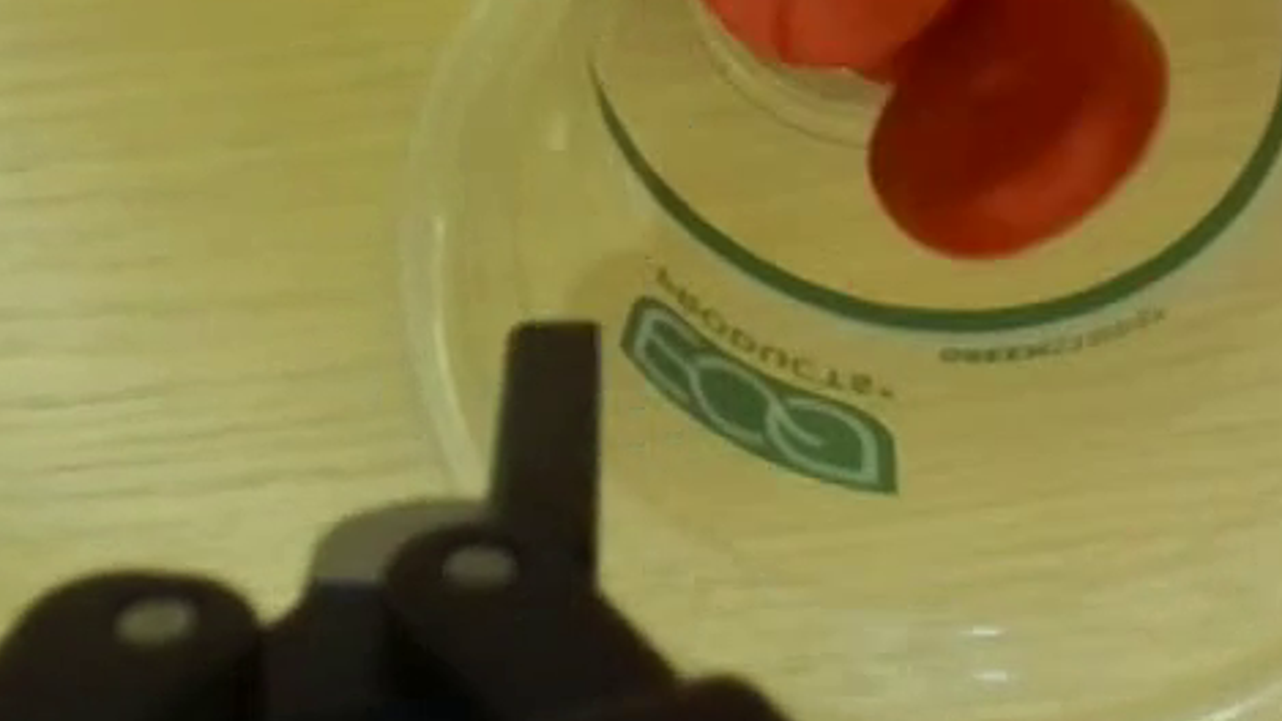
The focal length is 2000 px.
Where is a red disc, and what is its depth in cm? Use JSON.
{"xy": [1020, 118], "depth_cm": 23.7}
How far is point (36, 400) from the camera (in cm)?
29.6
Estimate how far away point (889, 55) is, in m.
0.25
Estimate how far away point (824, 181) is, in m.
0.27
